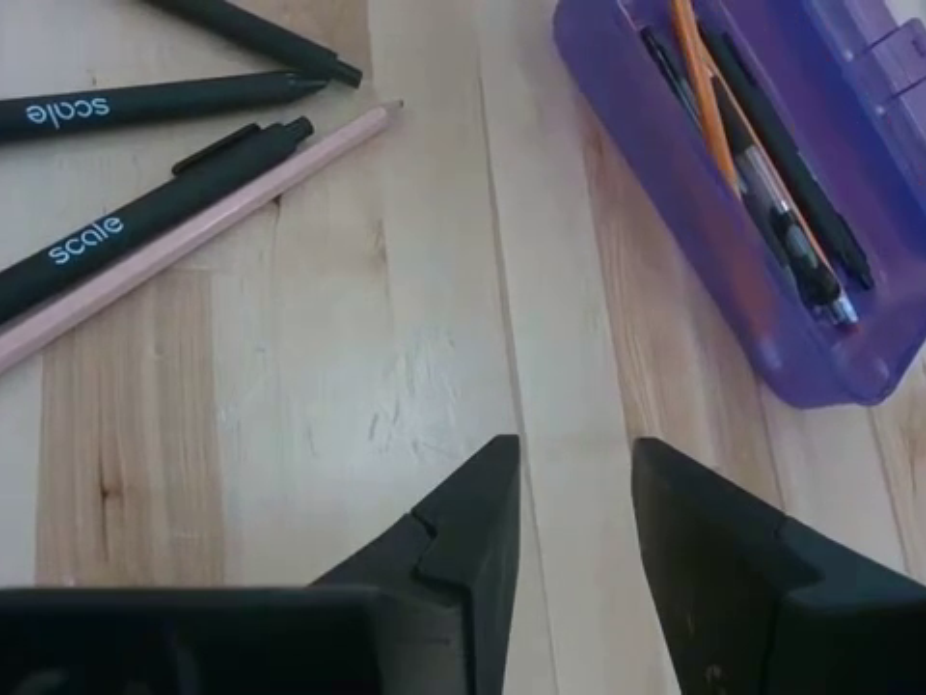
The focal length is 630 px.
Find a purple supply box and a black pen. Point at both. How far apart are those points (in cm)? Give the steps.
Purple supply box: pixel (845, 66), depth ≈ 31.3 cm
Black pen: pixel (228, 165), depth ≈ 18.0 cm
Difference in the image plane ≈ 26.5 cm
Depth difference = 31.3 − 18.0 = 13.3 cm
Distance = √(difference in the image plane² + depth difference²) = √(26.5² + 13.3²) = 29.7 cm
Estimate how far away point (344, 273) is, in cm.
19.7
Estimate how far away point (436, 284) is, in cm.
21.2
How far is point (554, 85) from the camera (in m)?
0.263
